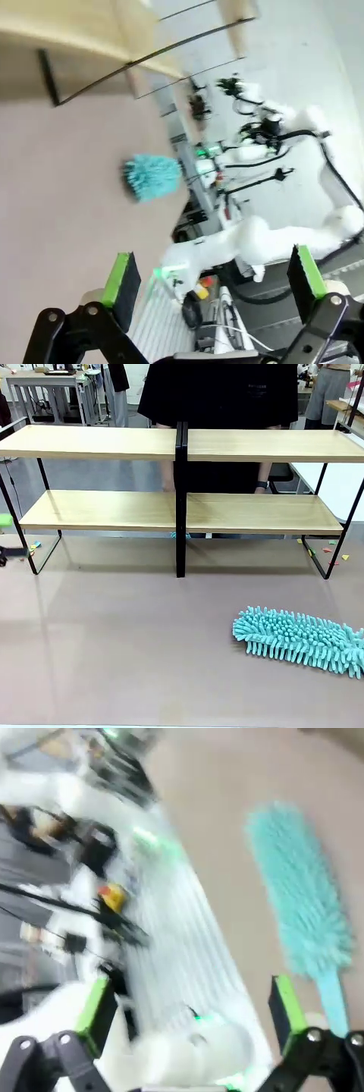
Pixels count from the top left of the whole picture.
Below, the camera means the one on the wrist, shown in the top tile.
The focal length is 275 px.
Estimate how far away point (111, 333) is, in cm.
8.1
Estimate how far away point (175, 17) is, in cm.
301.3
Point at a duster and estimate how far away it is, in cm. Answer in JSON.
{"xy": [151, 176], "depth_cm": 65.2}
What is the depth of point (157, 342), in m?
0.727
